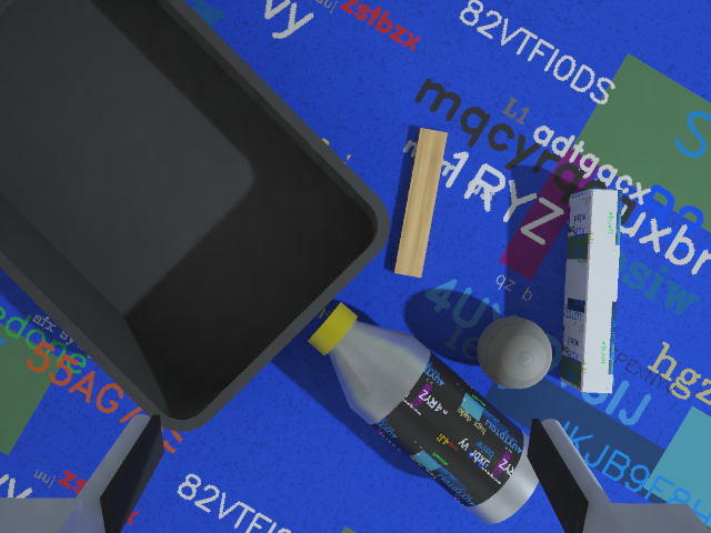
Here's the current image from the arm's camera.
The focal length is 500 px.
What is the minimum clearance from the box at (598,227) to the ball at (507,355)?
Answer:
1.6 cm
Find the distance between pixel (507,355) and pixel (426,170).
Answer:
12.3 cm
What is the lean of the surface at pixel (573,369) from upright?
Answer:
0 degrees
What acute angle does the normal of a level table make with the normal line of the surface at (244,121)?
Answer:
0 degrees
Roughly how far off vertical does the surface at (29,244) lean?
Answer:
0 degrees
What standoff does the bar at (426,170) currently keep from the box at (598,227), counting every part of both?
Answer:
8.5 cm
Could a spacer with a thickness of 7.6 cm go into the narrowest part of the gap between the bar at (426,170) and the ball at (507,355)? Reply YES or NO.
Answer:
NO
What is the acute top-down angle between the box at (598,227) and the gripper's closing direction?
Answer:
88 degrees
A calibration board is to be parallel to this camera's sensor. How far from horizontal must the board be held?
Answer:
1 degree
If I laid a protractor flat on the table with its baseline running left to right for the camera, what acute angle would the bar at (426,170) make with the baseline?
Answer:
80 degrees
